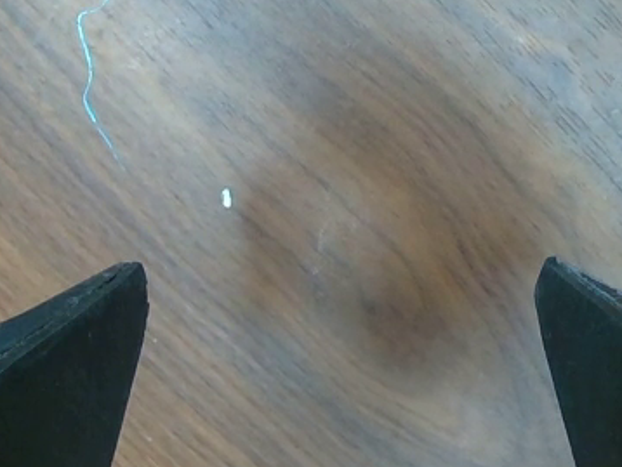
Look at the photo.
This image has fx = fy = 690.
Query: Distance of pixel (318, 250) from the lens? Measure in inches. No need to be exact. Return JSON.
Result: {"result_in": 8}
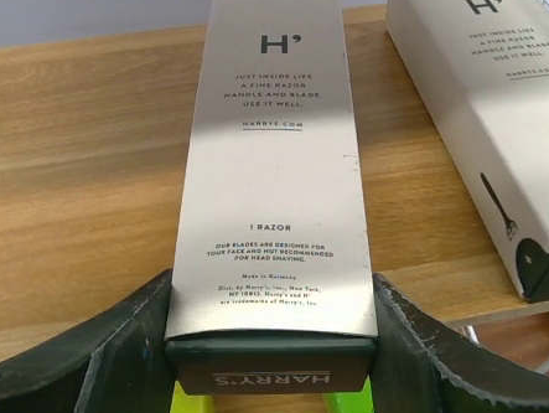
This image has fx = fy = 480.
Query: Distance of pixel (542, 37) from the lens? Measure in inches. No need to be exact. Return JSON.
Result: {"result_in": 7}
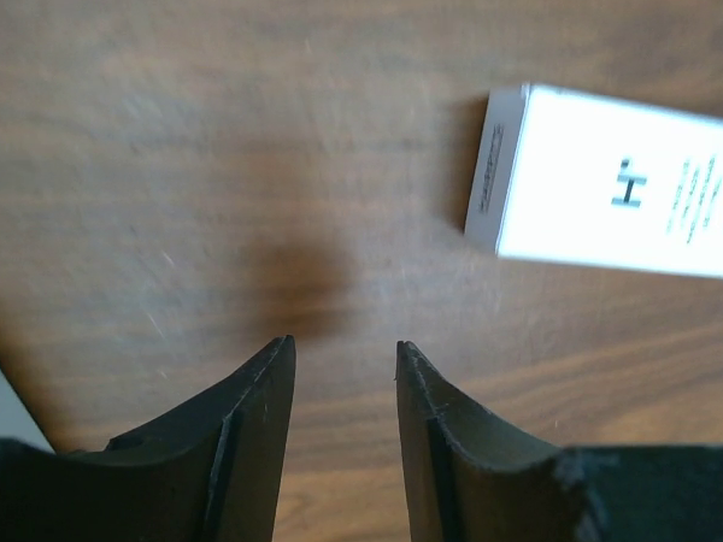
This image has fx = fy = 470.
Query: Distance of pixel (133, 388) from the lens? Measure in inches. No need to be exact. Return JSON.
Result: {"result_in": 7}
